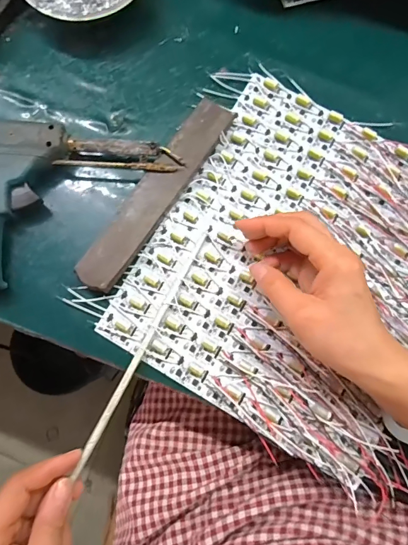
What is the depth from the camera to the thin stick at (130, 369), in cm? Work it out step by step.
Opposite edges: (208, 227), (71, 481)
True span across the view ~ 23.6 cm
Apparent span = sqrt((208 - 71)**2 + (481 - 227)**2) = 289 px
Focal length ~ 390 px
Distance from the camera = focal length * true span / apparent span = 390 * 23.6 / 289 = 31.8 cm
